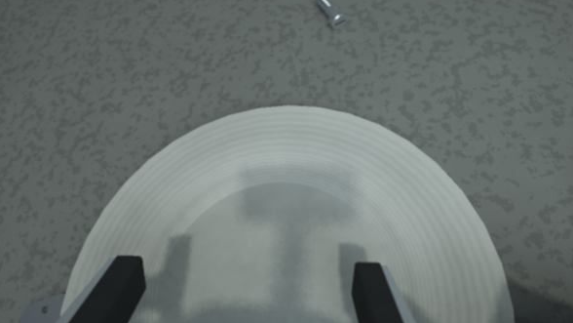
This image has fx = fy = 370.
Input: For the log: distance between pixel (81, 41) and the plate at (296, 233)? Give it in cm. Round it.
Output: 24
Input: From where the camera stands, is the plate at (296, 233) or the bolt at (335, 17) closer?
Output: plate
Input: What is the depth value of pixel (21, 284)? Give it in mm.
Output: 198
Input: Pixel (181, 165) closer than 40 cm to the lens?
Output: yes
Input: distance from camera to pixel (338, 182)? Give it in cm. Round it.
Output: 19
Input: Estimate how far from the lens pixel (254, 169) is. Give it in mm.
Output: 199
